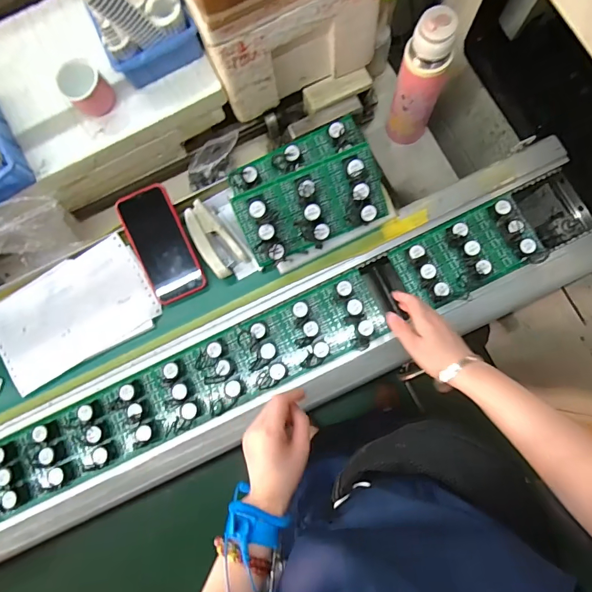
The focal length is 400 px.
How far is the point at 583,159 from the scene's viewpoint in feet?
2.635

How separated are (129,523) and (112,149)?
1638mm

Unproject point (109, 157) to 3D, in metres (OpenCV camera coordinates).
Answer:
(-0.290, -0.216, 0.631)

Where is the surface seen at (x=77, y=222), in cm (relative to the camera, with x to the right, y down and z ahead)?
(-38.1, -12.9, 70.6)

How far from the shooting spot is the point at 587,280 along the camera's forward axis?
66.2 cm

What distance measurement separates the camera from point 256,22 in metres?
0.522

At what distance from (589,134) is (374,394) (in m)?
0.842

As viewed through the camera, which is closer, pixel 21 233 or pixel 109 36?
pixel 109 36

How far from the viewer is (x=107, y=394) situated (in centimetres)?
58.7

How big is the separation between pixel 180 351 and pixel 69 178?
1.075 ft

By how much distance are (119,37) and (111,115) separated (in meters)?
0.118

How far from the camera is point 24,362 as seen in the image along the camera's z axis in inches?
23.26

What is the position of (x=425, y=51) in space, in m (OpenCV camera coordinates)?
(0.168, -0.316, 0.523)

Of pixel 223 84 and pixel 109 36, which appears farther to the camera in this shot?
pixel 223 84

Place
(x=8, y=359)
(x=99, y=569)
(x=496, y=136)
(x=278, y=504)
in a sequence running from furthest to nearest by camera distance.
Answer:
(x=99, y=569) → (x=496, y=136) → (x=8, y=359) → (x=278, y=504)

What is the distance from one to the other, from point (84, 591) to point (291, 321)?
1746mm

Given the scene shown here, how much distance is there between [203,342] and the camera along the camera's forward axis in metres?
0.589

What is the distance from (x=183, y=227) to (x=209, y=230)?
0.038m

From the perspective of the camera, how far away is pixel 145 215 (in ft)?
1.920

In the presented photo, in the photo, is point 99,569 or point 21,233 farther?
point 99,569

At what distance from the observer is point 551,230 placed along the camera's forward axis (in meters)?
0.609

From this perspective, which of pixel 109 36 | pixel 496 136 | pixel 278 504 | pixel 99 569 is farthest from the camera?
pixel 99 569

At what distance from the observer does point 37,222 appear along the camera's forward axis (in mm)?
605
